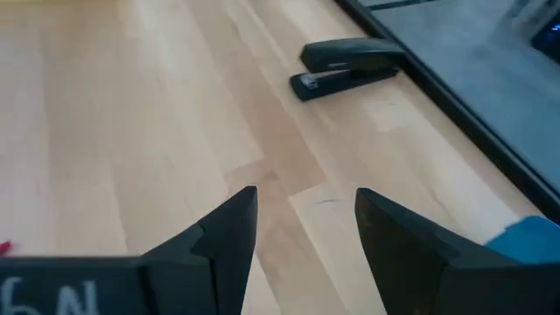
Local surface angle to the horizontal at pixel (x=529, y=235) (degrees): 77
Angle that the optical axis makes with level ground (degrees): 55
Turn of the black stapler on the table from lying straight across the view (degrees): 23
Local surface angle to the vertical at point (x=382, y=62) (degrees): 4
